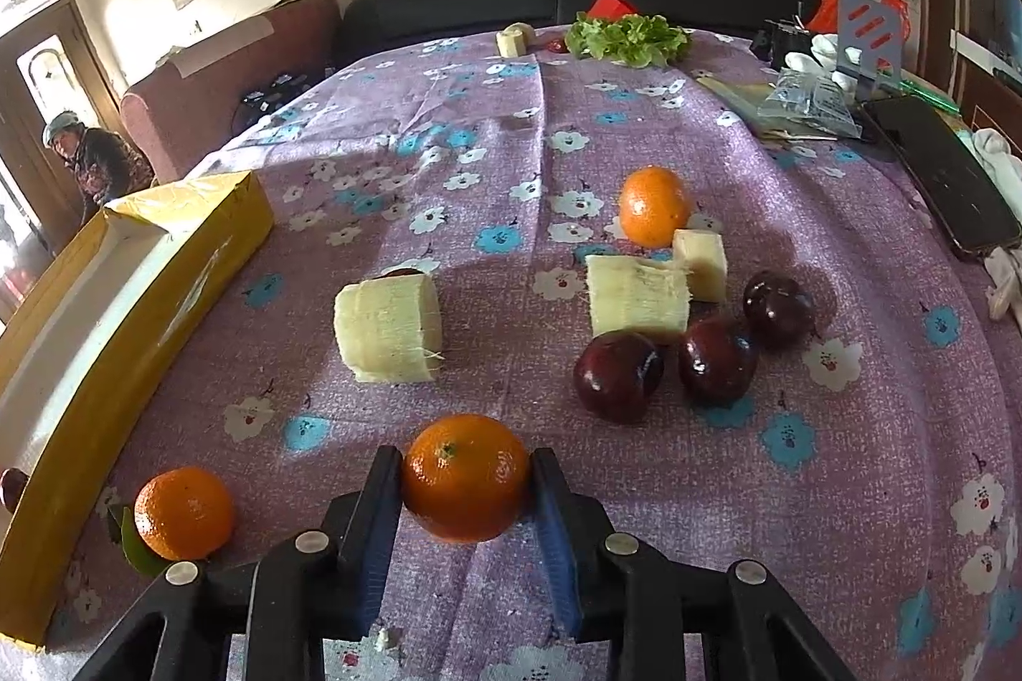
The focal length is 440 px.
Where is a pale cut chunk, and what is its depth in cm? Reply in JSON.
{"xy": [388, 327], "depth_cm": 14.2}
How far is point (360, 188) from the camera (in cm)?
27.0
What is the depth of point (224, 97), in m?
1.101
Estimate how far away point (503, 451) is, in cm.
10.9
